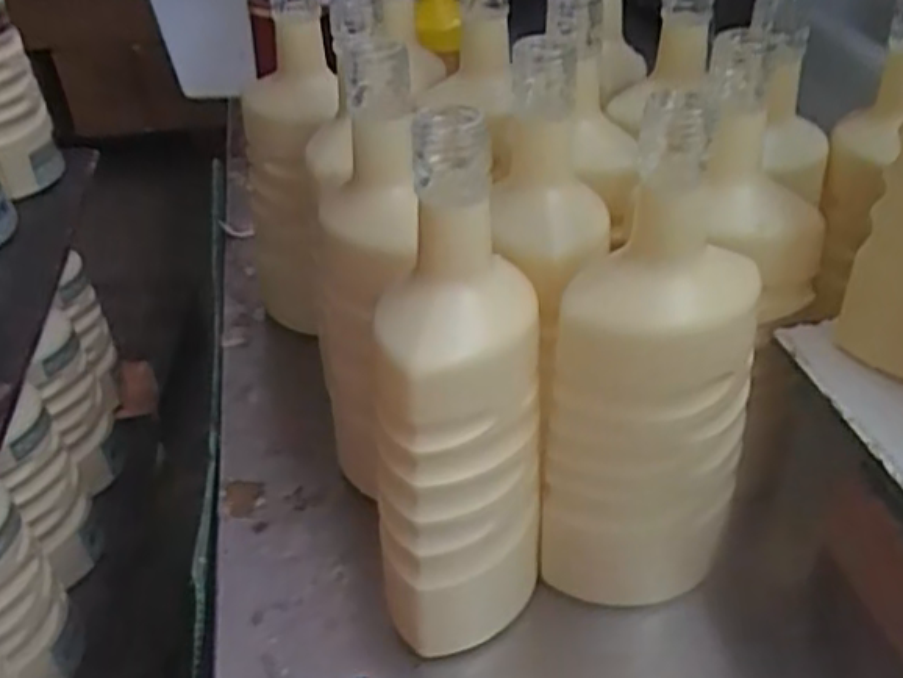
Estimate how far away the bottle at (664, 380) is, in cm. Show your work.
Edges: (684, 89), (625, 605)
Real size ~ 24.4 cm
Size in pixels = sqrt((684 - 625)**2 + (605 - 89)**2) = 519 px
Focal length ~ 920 px
Depth = focal length * real size / size in pixels = 920 * 24.4 / 519 = 43.3 cm
